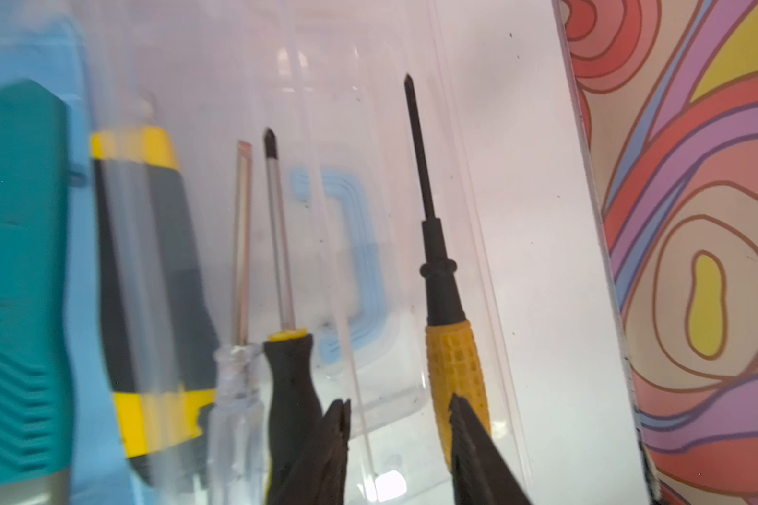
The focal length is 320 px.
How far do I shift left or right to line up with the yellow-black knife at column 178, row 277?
Should be 8.9 centimetres to the left.
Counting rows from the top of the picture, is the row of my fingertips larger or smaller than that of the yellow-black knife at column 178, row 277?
The row number is larger for the fingertips.
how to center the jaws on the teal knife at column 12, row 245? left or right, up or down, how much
Approximately 14.4 centimetres to the left and 2.9 centimetres up.
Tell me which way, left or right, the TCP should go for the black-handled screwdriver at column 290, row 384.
Left, as far as I can tell.
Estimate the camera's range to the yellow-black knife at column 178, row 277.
Around 13.6 centimetres.
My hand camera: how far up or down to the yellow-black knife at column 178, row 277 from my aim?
Should be 1.0 centimetres up.
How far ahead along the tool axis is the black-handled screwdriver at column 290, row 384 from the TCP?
Still 1.7 centimetres.
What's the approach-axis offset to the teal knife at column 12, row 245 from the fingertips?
I'd say 4.7 centimetres.
